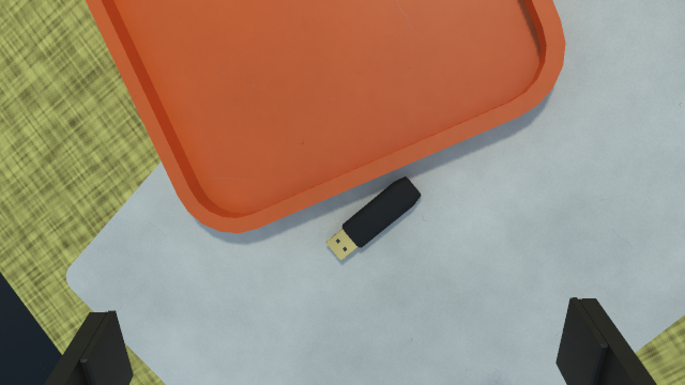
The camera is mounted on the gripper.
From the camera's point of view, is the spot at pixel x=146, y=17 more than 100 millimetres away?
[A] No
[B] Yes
[B]
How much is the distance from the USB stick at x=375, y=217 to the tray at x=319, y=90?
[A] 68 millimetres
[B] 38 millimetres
[A]
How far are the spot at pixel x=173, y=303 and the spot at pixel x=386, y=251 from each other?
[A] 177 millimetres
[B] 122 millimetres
[B]
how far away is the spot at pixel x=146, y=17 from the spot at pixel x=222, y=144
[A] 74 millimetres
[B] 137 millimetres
[A]
